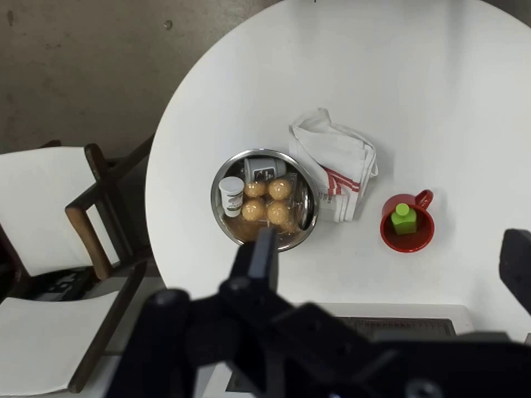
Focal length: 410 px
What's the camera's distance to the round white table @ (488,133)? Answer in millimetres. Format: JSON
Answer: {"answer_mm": 725}
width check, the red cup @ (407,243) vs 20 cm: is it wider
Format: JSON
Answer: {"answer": false}
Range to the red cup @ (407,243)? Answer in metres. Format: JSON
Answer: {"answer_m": 0.736}
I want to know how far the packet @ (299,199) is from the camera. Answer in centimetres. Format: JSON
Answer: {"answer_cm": 74.3}
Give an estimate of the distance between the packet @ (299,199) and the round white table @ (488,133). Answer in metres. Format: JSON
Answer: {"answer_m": 0.359}
